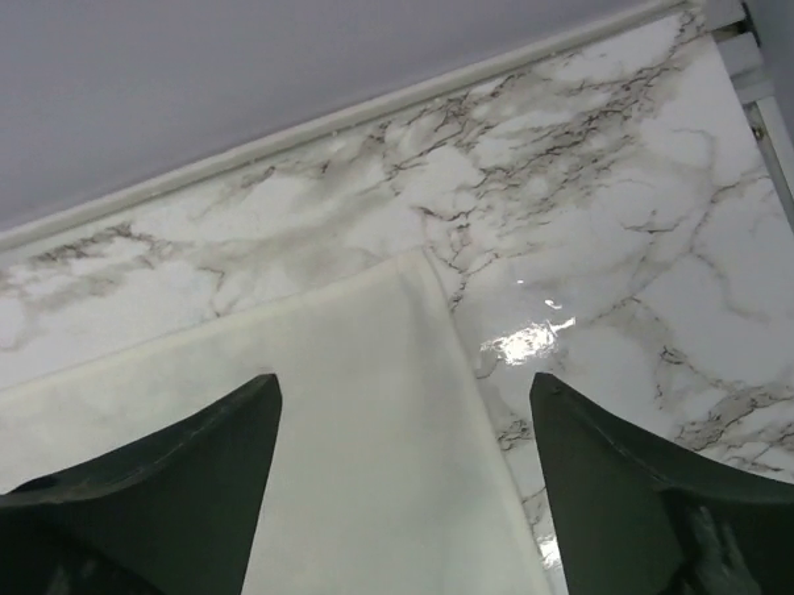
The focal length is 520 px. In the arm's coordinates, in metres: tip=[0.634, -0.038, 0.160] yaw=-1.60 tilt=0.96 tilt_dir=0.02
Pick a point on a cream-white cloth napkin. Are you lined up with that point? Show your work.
Cream-white cloth napkin: pixel (393, 529)
Where the gripper would land if lowered straight down: (431, 376)
Error right in the picture ≈ -0.022 m
Error up in the picture ≈ -0.084 m
Picture right, in the arm's axes = (cos(yaw), sin(yaw)) = (cos(-1.60), sin(-1.60)) = (-0.029, -1.000)
Picture up, in the arm's axes = (-sin(yaw), cos(yaw)) = (1.000, -0.029)
Move = error right × picture right + error up × picture up = -0.022 × (-0.029, -1.000) + (-0.084) × (1.000, -0.029) = (-0.083, 0.024) m
New position = tip + move = (0.634, -0.038) + (-0.083, 0.024) = (0.551, -0.014) m
Distance to move = √((-0.083)² + 0.024²) = 0.086 m
Lined up (within 0.02 m)? 0.086 ≥ 0.02, so no
